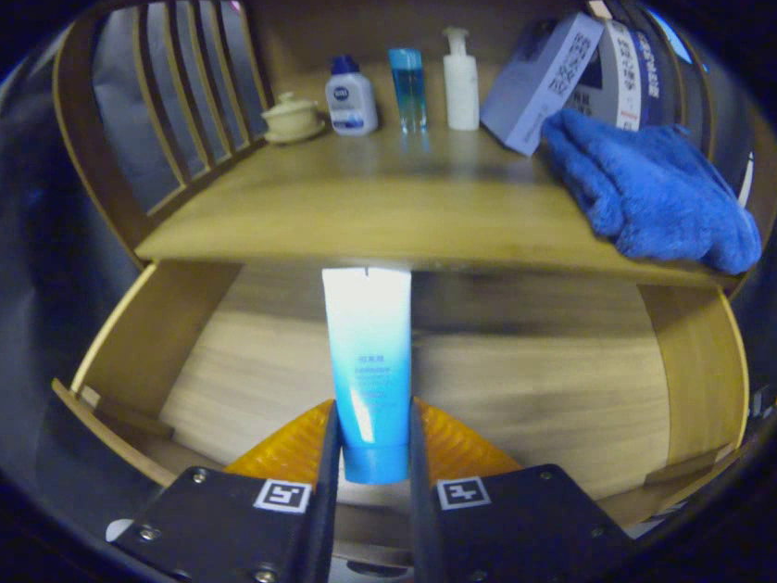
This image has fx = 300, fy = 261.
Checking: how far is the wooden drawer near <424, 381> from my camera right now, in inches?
about 8.9 in
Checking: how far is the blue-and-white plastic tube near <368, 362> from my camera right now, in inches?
about 4.9 in
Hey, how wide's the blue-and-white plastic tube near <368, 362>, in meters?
about 0.034 m
